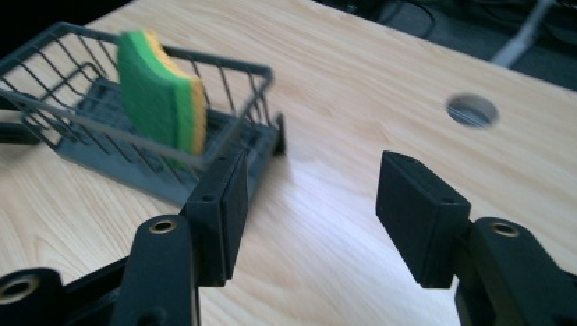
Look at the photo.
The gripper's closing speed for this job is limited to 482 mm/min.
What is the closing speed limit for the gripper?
The gripper's closing speed is limited to 482 mm/min.
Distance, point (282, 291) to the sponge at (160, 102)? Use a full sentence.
The actual distance between point (282, 291) and the sponge at (160, 102) is close to 0.160 meters.
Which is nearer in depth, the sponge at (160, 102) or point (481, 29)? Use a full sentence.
The sponge at (160, 102) and point (481, 29) differ in depth, and the closer of them is the sponge at (160, 102).
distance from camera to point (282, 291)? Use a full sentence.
Looking through the camera, point (282, 291) is about 0.226 meters away.
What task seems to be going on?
Placing or picking up a sponge
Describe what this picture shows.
A robot gripper's two black fingers are open above a light wooden table, with a green and yellow sponge standing in a dark grey wire rack on the left.
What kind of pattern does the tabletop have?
The tabletop has a pale wood grain pattern.
